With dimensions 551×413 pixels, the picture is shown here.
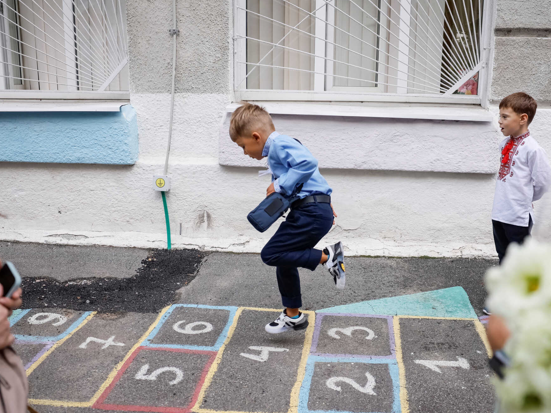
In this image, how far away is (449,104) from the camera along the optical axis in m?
4.97

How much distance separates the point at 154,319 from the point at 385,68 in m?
3.27

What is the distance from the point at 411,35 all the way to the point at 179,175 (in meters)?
2.62

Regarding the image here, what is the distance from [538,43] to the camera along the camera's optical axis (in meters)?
4.47

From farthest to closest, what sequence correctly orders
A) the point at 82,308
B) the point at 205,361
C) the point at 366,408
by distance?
the point at 82,308 > the point at 205,361 > the point at 366,408

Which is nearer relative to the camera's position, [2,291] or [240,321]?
[2,291]

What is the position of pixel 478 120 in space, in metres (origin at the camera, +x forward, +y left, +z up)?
(4.64, -1.83, 0.78)

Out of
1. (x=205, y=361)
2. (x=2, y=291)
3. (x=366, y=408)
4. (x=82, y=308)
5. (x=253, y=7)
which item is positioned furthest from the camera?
(x=253, y=7)

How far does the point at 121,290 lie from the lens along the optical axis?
4.35 m

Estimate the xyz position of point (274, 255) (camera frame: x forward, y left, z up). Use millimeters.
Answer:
(3457, 4, -319)

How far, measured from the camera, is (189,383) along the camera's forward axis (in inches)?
118

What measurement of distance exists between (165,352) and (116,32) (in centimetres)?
352

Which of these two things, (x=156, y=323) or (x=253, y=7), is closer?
(x=156, y=323)

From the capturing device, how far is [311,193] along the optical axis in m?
3.52

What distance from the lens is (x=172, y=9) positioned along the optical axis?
4.95 meters

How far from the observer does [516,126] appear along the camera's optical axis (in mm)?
3628

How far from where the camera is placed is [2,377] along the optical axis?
1335mm

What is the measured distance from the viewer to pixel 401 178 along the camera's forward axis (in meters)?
4.95

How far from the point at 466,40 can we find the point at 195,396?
13.0 feet

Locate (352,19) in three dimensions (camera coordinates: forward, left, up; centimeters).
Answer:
(519, -77, 186)

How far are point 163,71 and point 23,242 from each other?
2225 mm

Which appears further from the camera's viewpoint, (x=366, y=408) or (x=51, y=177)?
(x=51, y=177)

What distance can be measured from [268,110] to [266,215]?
191cm
